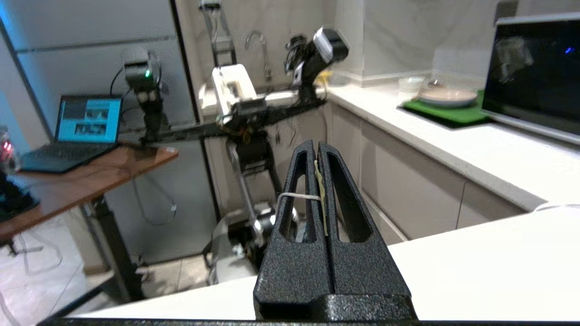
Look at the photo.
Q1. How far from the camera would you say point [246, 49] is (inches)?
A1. 77.5 in.

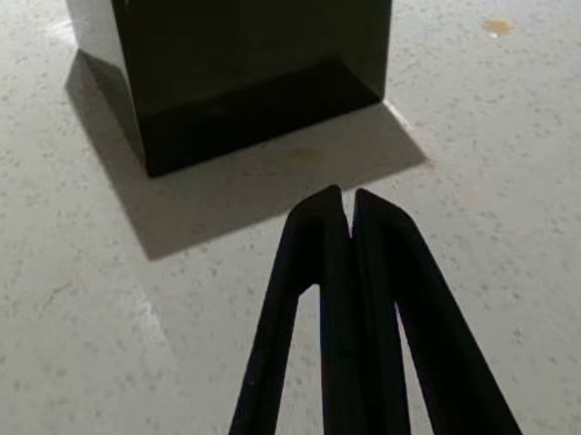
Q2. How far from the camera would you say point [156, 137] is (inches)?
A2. 15.2 in.

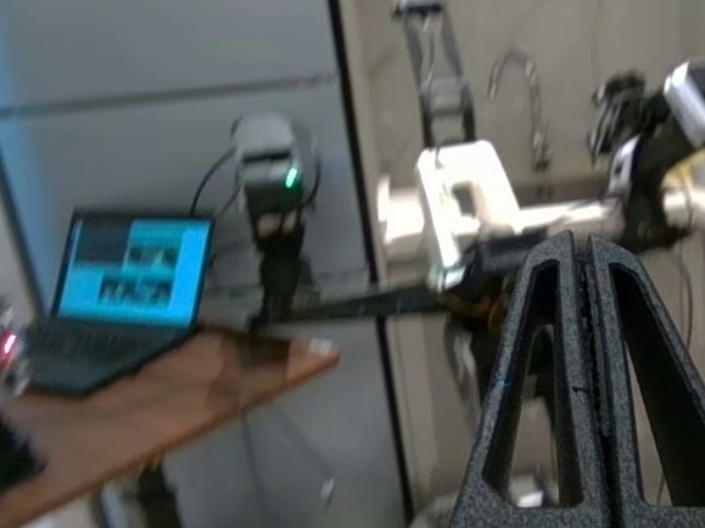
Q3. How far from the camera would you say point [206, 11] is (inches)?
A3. 61.6 in.

